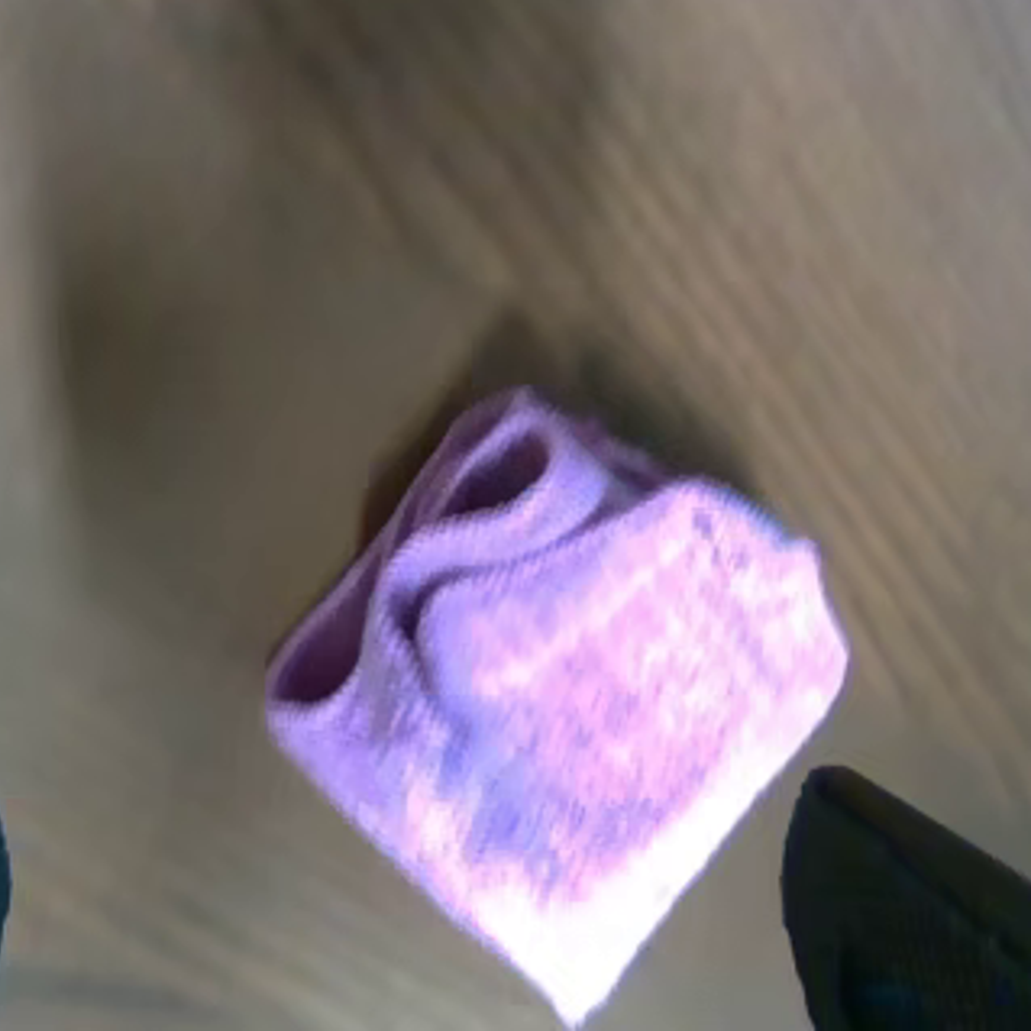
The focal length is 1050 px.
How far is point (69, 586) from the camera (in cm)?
23.5
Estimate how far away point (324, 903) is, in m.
0.276
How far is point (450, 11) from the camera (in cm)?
26.0
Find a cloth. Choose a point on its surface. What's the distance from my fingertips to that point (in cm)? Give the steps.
Where the fingertips would meet: pixel (365, 823), depth ~ 9.5 cm
Cloth: pixel (557, 673), depth ~ 25.1 cm
Forward = object depth - fingertip depth = 25.1 - 9.5 = 15.6 cm
Right of the fingertips ~ 4.4 cm
Down from the fingertips ~ 1.9 cm
Straight-line distance = sqrt(forward**2 + right**2 + down**2) = sqrt(15.6**2 + 4.4**2 + 1.9**2) = 16.3 cm
